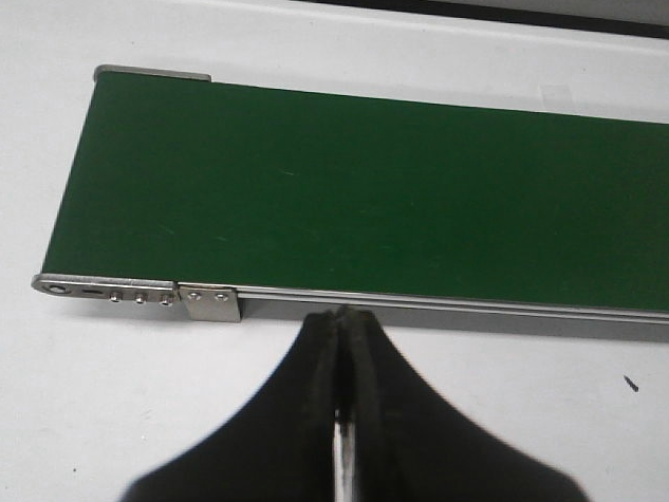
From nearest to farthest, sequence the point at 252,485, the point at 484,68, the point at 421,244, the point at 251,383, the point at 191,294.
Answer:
the point at 252,485, the point at 191,294, the point at 421,244, the point at 251,383, the point at 484,68

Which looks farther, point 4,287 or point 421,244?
point 4,287

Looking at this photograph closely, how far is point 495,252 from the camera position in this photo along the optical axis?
332mm

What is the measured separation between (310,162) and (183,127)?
0.088 m

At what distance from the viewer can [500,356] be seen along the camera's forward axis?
0.379 meters

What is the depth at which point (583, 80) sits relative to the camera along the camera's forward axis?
492 millimetres

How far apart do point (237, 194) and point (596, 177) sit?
0.249m

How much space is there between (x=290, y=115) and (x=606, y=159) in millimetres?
227

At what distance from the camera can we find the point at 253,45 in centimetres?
46.8

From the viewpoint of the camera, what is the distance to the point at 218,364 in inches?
14.01

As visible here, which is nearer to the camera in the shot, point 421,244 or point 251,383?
point 421,244

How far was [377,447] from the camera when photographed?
0.244ft

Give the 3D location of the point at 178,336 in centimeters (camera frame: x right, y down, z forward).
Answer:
(-10.7, 5.9, 36.0)

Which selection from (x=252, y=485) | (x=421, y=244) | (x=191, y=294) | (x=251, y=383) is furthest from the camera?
(x=251, y=383)

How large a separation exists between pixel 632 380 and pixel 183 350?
1.048 feet

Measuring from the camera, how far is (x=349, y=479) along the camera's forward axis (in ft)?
0.364

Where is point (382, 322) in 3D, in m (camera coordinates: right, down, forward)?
(0.035, 0.052, 0.380)

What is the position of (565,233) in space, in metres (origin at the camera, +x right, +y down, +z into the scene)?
(0.153, -0.012, 0.343)

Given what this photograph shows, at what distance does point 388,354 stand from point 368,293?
215 mm

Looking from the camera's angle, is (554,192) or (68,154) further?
(68,154)

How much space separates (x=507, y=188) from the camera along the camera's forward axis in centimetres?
35.3

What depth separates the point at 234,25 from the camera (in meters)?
0.474

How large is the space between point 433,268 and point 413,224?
0.106 feet
